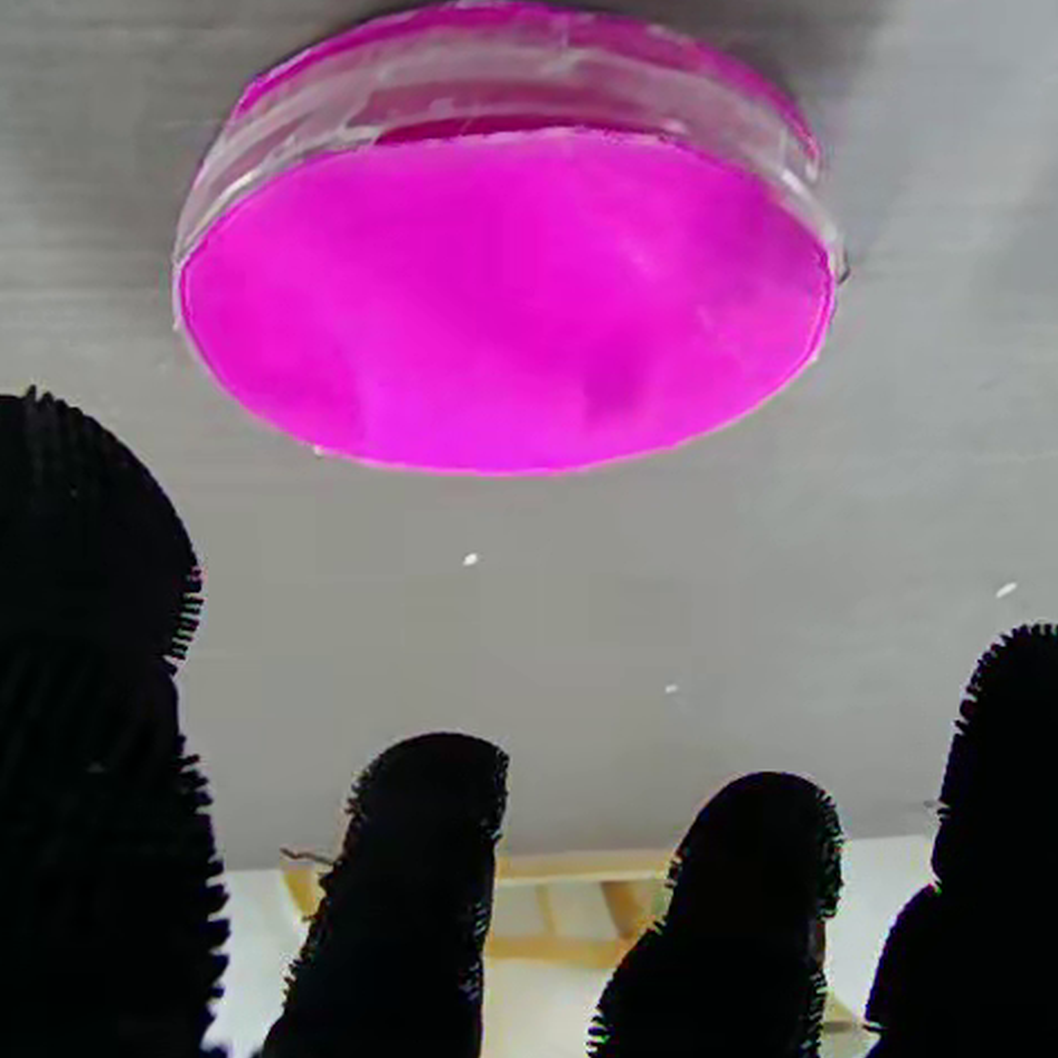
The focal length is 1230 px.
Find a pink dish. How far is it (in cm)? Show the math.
Pixel: (504, 256)
Opposite edges: (177, 238), (837, 238)
Span in pixels = 837 - 177 = 660 px
Real span ≈ 8.4 cm
Distance from the camera = focal length · real span / span in pixels = 1230 · 8.4 / 660 = 15.7 cm
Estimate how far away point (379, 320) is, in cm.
16.7
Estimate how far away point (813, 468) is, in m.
0.26
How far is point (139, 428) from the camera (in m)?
0.23
